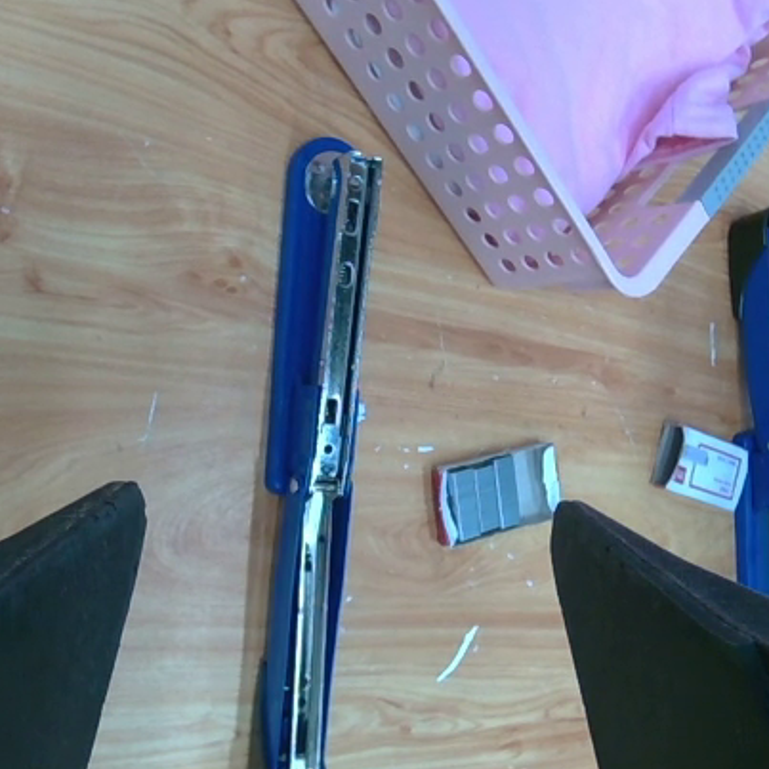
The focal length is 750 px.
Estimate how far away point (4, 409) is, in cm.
26.9
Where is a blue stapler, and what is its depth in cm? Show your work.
Position in the image: (332, 184)
Endpoints: (266, 481), (352, 488)
Apparent size = √((352 - 266)² + (488 - 481)²) = 86 px
True size ≈ 3.7 cm
Distance = focal length · true size / apparent size = 750 · 3.7 / 86 = 32.3 cm
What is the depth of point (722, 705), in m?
0.081
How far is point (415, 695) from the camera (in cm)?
36.4
